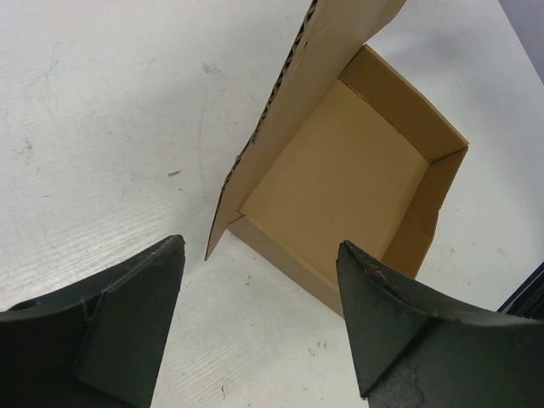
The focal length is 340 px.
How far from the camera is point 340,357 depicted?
0.356m

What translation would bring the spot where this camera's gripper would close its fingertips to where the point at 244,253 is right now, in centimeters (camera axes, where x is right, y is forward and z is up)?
(-2.1, 19.2, -3.0)

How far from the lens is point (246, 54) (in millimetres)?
392

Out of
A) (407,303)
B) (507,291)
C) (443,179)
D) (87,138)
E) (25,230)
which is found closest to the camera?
(407,303)

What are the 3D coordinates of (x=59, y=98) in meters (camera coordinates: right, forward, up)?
(-0.194, 0.306, 0.101)

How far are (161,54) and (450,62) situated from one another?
451 millimetres

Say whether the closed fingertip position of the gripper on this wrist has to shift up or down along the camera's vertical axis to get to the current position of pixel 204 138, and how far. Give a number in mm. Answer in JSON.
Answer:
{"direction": "up", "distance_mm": 89}

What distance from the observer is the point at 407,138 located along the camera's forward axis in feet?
1.496

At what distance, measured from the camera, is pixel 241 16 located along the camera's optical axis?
401 mm

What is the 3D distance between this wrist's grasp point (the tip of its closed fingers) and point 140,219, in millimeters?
198

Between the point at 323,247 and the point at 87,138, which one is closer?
the point at 87,138

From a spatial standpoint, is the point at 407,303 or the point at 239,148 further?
the point at 239,148

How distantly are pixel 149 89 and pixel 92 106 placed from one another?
0.057 m

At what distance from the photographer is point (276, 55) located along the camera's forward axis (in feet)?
1.338

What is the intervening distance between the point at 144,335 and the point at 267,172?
0.277 meters

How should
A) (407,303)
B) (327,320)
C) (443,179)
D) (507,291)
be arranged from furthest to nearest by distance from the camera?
(507,291) → (443,179) → (327,320) → (407,303)

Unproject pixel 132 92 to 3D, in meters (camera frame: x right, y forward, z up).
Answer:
(-0.138, 0.332, 0.116)

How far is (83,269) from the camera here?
284 millimetres

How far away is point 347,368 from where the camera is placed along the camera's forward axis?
1.169 ft

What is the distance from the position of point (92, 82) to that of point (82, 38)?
0.047 meters

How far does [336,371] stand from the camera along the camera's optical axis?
0.351 metres

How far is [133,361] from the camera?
9.9 cm

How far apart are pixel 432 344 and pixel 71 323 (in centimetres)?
7.1

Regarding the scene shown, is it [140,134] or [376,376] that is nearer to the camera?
[376,376]

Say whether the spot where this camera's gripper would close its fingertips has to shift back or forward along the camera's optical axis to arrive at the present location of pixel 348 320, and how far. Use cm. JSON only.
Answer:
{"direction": "back", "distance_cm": 2.3}

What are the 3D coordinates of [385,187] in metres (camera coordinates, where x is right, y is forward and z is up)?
(0.147, 0.427, 0.026)

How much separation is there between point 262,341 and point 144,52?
31.9 centimetres
